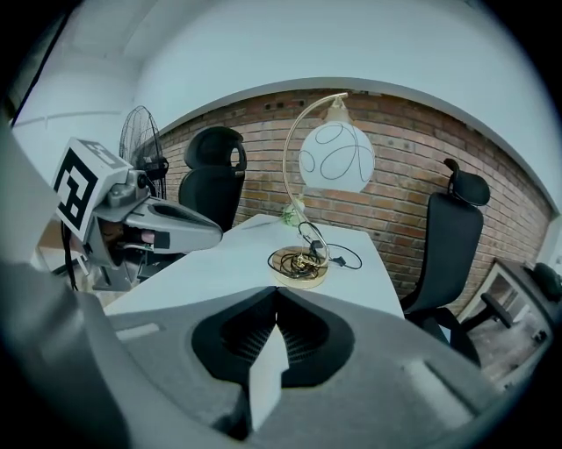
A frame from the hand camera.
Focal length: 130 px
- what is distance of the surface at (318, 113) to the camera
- 55.2 centimetres.
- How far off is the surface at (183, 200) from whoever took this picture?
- 31.9 centimetres.
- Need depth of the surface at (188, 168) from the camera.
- 100.2 centimetres.
